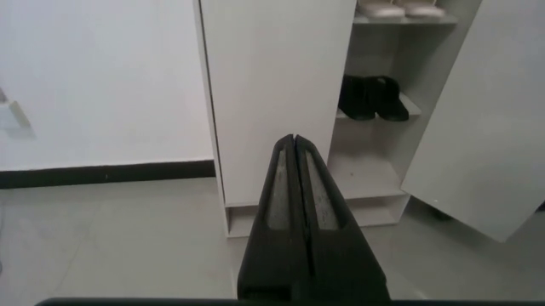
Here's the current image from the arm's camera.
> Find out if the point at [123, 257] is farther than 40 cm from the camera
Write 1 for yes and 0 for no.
1
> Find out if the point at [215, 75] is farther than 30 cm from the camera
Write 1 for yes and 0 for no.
1
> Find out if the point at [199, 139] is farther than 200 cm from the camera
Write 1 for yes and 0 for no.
0
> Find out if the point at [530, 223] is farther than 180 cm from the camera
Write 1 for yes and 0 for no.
0
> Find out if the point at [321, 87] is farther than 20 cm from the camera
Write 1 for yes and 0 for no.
1
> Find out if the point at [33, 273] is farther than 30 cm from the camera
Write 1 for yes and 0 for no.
1
